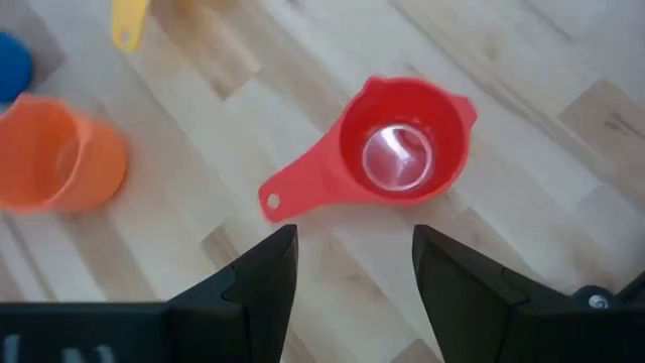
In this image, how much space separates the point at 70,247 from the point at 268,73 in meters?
0.227

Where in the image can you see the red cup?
(403,151)

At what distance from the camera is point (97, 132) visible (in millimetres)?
241

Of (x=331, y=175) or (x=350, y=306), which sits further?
(x=350, y=306)

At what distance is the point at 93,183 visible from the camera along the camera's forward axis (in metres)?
0.245

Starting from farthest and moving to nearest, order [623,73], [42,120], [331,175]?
[42,120] > [623,73] > [331,175]

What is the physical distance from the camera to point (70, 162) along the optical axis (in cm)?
29.0

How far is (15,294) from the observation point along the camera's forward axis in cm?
27.9

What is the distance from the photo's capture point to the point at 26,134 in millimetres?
255

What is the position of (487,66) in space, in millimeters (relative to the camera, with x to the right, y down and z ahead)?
(122, -90, 247)

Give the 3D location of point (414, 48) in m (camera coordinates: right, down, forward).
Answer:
(0.070, -0.108, 0.259)

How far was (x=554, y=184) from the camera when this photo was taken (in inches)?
8.81

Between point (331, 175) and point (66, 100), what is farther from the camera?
point (66, 100)

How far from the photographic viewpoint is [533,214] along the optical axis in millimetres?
223

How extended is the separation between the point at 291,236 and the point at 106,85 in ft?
0.993

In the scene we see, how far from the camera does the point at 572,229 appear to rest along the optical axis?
0.711 ft

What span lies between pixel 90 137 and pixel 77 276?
0.126 metres

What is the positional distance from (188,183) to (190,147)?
3.0 cm
